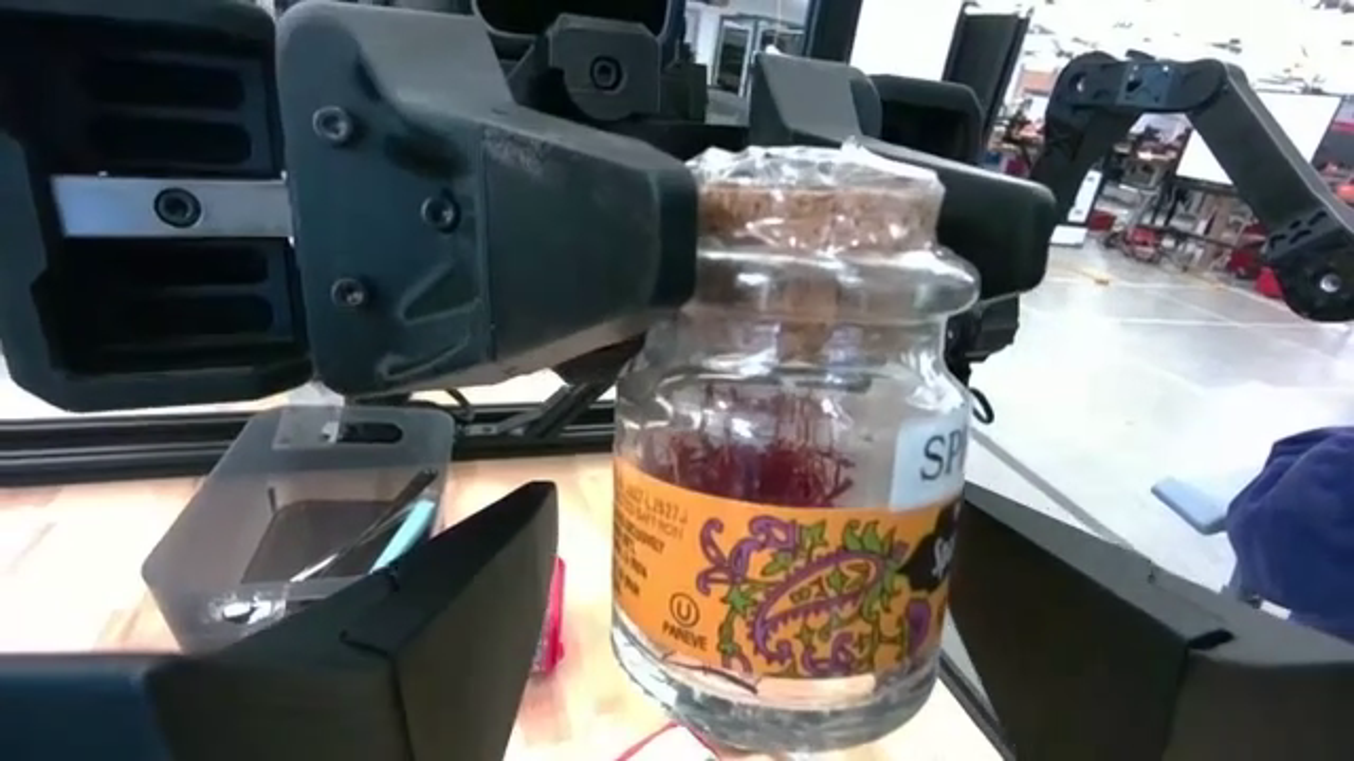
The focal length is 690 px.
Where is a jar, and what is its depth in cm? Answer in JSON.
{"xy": [792, 400], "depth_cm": 6.8}
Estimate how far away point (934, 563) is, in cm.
7.5
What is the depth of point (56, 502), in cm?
50.0
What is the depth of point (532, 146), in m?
0.070
